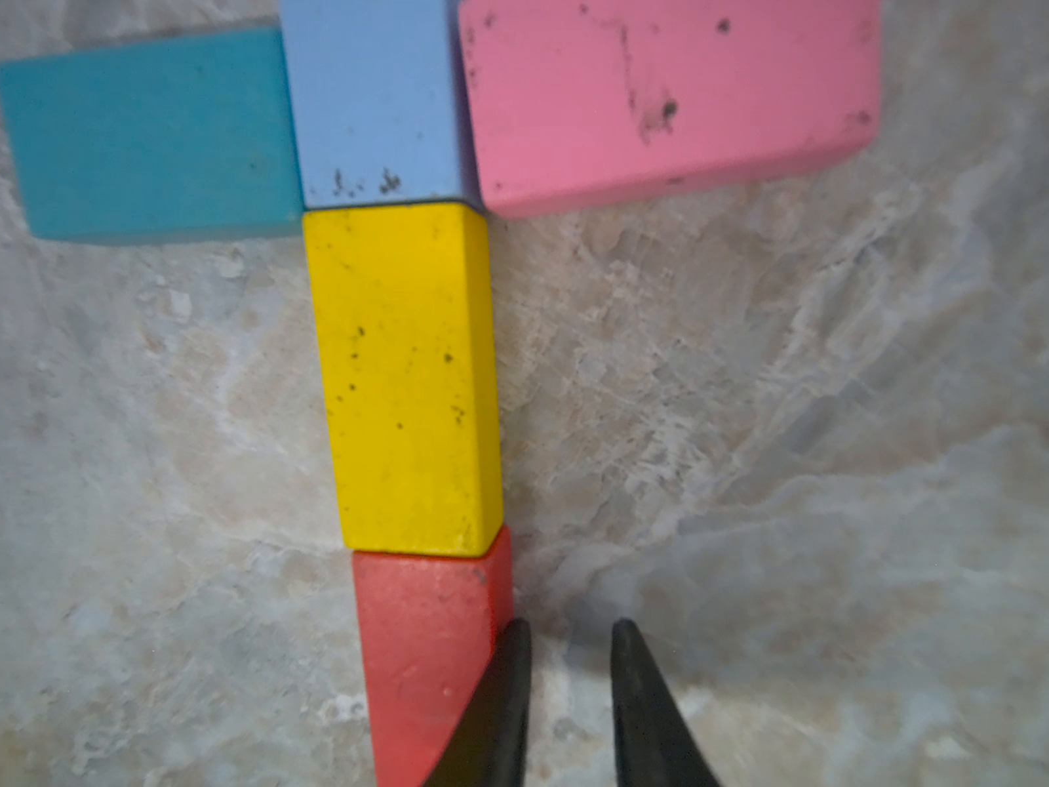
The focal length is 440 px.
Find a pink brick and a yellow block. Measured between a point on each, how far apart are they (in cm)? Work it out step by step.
Pink brick: at (631, 100), depth ≈ 6.7 cm
Yellow block: at (400, 263), depth ≈ 7.7 cm
Gap across the image ≈ 4.4 cm
Depth gap = 7.7 - 6.7 = 1.0 cm
Total distance = sqrt(gap across the image^2 + depth gap^2) = sqrt(4.4^2 + 1.0^2) = 4.5 cm
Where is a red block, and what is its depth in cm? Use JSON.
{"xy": [435, 605], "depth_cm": 8.7}
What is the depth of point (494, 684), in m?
0.074
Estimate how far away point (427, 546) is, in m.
0.085
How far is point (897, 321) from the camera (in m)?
0.081
